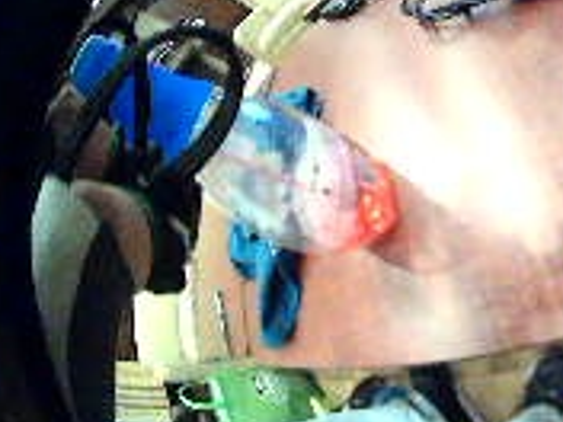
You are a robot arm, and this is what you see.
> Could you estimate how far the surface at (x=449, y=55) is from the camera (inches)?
7.3 in
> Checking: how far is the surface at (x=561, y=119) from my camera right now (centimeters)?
8.4 cm
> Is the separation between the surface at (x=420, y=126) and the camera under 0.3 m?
yep
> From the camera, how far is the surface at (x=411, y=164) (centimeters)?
18.4 cm
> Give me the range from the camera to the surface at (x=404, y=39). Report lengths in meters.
0.254 m
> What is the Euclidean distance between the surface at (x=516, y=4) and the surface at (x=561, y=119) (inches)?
6.4 in
